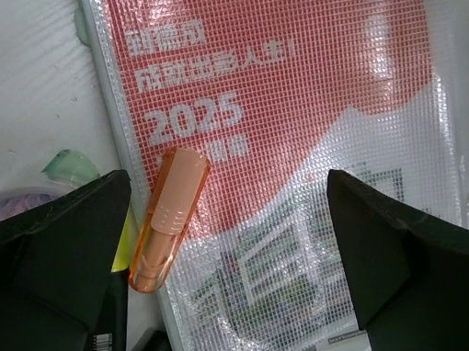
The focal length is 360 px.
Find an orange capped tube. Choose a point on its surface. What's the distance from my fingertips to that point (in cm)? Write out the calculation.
Where the fingertips would meet: at (225, 177), depth ≈ 14.9 cm
Orange capped tube: at (168, 220), depth ≈ 20.1 cm
Ahead = object depth − fingertip depth = 20.1 − 14.9 = 5.2 cm
Right of the fingertips ≈ -3.4 cm
Down from the fingertips ≈ 3.0 cm
Distance = √(ahead² + right² + down²) = √(5.2² + (-3.4)² + 3.0²) = 6.9 cm
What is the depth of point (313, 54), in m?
0.233
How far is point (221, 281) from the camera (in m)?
0.237
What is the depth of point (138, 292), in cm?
22.1
